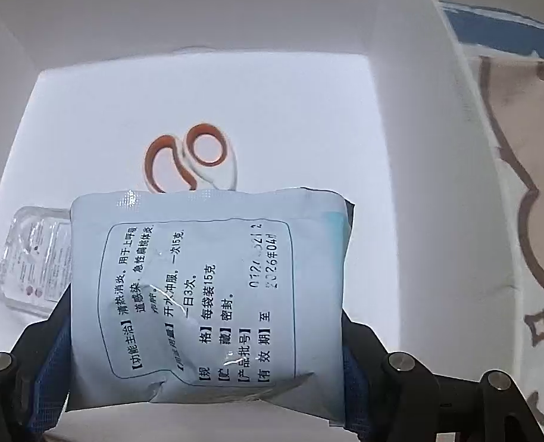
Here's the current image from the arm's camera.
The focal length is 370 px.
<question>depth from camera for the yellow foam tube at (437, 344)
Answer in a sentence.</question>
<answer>This image doesn't seem to have a yellow foam tube in it.</answer>
<question>Checking: how far is the pale blue printed sachet at (209, 296) from my camera right now? Tell me briefly.</question>
<answer>85mm or so.</answer>
